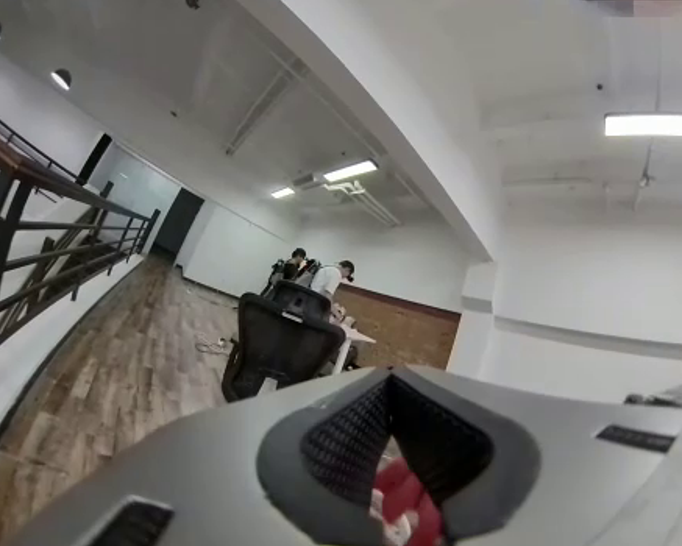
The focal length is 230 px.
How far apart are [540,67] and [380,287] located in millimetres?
3639

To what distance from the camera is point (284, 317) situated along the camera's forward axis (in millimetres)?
1027

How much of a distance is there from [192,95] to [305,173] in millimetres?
2798

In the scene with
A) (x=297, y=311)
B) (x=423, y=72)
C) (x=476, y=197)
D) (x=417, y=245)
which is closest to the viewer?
(x=297, y=311)

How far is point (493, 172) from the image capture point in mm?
2179

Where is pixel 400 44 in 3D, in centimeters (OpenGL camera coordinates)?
(31.8, 150.2, -108.7)

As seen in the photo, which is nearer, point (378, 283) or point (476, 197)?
point (476, 197)

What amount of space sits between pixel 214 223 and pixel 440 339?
5.042 m

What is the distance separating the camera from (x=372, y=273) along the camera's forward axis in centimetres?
418.1

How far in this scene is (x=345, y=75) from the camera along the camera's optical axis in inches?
38.36

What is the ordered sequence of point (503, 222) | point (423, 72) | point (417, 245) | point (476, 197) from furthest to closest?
point (417, 245) → point (503, 222) → point (476, 197) → point (423, 72)

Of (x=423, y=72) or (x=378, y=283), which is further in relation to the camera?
(x=378, y=283)

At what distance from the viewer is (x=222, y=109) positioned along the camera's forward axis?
3.707m

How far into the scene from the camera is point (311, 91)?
2364mm

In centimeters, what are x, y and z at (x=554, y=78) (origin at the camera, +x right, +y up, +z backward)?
(175.5, 166.0, -105.5)

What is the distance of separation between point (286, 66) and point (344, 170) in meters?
1.553

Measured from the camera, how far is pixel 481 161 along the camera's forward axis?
6.393ft

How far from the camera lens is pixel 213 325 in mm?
3266

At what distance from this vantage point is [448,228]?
10.850ft

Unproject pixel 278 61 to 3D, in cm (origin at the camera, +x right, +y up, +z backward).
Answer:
(-90.0, 254.6, -224.5)

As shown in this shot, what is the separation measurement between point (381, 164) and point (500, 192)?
1739mm

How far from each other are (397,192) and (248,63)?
9.786 ft

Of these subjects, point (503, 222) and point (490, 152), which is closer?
point (490, 152)
